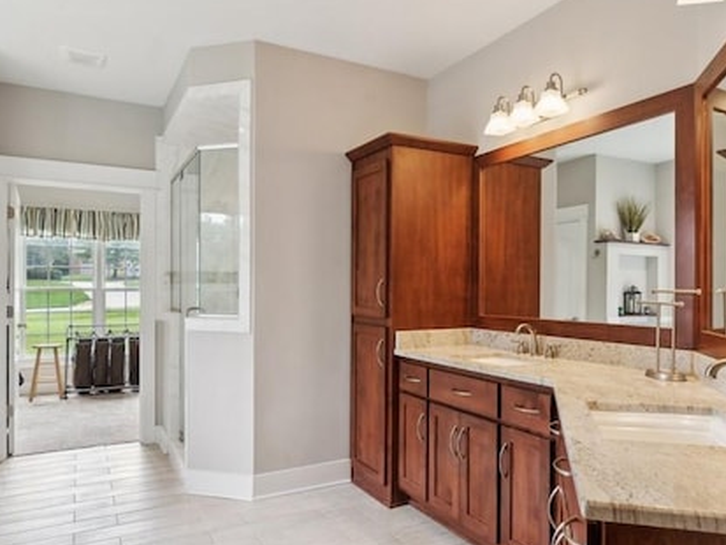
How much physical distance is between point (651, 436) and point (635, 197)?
1206 millimetres

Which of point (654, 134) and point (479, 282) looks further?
point (479, 282)

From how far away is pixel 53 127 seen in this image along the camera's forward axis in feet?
14.1

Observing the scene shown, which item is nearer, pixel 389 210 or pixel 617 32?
pixel 617 32

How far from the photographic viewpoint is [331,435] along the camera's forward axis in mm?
3519

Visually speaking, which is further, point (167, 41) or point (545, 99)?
point (167, 41)

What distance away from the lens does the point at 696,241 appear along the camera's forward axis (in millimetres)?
2119

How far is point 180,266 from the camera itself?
425 cm

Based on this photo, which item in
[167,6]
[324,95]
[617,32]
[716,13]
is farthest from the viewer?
[324,95]

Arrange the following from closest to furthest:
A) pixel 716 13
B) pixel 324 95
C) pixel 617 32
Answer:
1. pixel 716 13
2. pixel 617 32
3. pixel 324 95

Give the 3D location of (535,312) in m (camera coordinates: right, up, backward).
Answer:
(1.00, -0.23, -3.02)

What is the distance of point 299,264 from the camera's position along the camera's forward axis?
3.46 m

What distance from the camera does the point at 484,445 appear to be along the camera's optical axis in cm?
244

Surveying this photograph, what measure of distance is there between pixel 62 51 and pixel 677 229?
375 cm

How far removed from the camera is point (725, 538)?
0.92 meters

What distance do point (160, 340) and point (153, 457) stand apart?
95 cm

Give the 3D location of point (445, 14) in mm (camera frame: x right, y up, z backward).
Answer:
(475, 1452, -3067)

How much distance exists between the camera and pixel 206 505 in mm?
3187

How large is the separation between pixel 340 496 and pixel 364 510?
0.27m

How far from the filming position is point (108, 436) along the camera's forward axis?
4777mm

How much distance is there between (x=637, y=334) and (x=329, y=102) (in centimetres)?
238

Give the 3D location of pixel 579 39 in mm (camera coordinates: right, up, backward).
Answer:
(1132, 1209, -2779)

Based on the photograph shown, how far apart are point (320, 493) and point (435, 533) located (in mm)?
885
